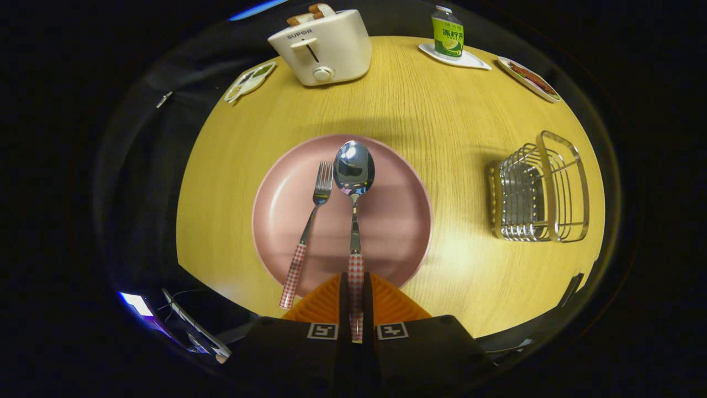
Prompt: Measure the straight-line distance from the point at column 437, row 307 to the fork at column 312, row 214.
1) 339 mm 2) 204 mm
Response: 2

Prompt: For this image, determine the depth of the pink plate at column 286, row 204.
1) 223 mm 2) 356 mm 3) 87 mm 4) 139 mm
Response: 1

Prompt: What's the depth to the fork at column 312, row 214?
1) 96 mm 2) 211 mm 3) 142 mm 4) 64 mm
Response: 2

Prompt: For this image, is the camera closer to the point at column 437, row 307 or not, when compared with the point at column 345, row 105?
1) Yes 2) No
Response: 1

